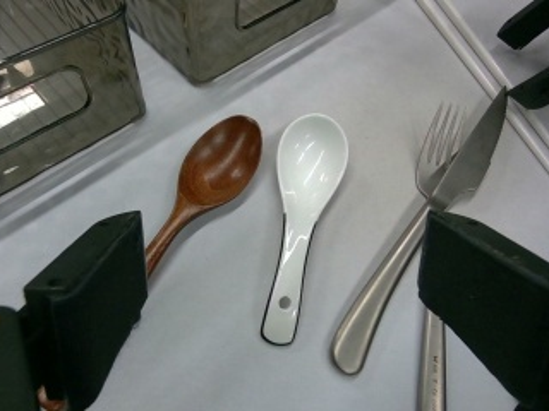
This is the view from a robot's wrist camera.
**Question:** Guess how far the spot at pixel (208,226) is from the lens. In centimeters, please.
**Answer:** Seen from the camera, the spot at pixel (208,226) lies at a depth of 21.2 centimeters.

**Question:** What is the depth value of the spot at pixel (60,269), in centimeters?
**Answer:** In camera coordinates, the spot at pixel (60,269) has a depth of 6.8 centimeters.

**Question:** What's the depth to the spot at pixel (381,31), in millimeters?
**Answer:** The z-distance from the camera to the spot at pixel (381,31) is 310 millimeters.

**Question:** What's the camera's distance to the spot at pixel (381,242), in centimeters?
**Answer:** The range from the camera to the spot at pixel (381,242) is 22.1 centimeters.

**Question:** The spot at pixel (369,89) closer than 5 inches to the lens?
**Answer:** nope

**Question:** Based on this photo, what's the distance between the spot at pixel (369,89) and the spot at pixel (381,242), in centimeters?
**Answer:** The segment joining the spot at pixel (369,89) and the spot at pixel (381,242) has a length of 12.1 centimeters.

